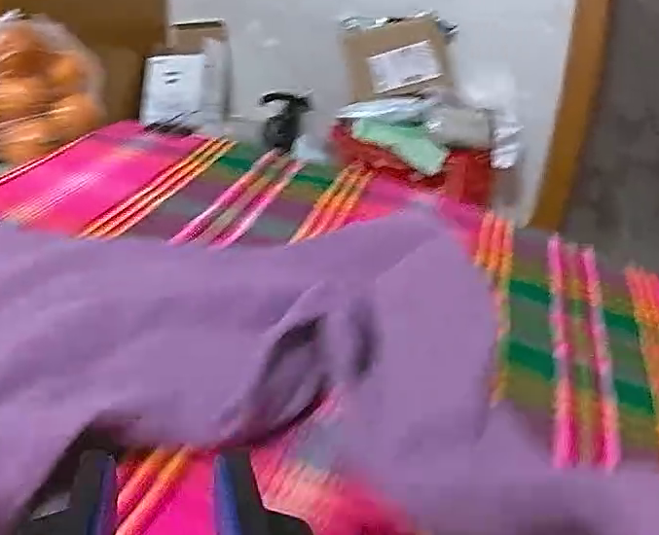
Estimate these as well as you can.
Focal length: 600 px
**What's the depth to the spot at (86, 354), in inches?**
11.2

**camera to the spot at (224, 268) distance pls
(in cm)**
36.1

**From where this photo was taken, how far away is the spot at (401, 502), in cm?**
23.0

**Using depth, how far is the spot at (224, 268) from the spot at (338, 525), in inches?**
7.1

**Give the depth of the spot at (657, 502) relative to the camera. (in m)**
0.257

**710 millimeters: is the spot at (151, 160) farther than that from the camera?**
Nope.

